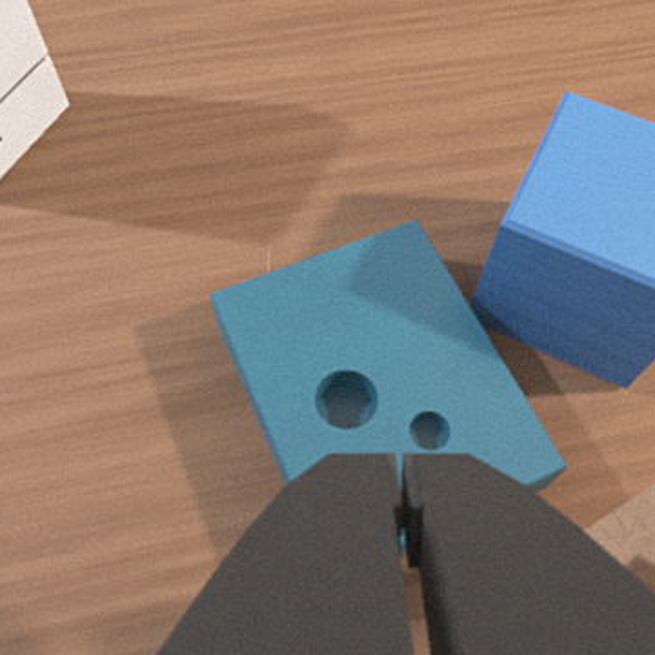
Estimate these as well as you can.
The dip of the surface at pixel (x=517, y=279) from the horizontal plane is 90°.
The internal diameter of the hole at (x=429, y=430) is 0.010 metres.
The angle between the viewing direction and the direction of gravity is 28°.
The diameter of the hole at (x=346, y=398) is 0.015 metres.
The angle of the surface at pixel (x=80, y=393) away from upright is 90°.
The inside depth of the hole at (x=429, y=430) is 0.006 metres.
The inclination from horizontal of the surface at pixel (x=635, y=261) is 2°.
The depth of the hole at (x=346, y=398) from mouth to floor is 0.010 metres.
